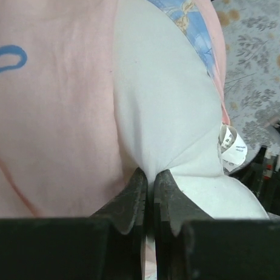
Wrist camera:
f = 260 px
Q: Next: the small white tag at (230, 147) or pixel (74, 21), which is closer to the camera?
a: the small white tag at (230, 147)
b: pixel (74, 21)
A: b
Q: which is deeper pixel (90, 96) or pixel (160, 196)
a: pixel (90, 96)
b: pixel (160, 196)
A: a
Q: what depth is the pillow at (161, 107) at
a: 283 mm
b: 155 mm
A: b
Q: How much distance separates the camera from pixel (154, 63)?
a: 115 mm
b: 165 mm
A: b
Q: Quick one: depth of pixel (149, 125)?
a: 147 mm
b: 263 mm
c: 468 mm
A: a
